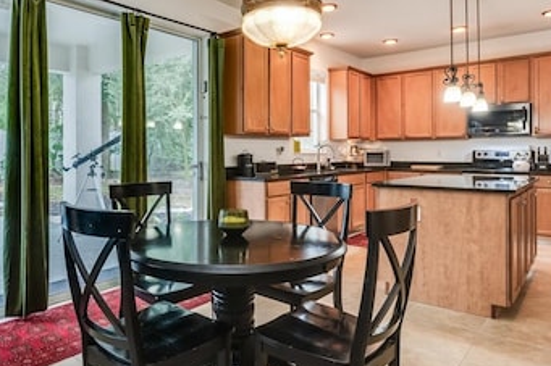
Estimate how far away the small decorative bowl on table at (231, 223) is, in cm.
204.5
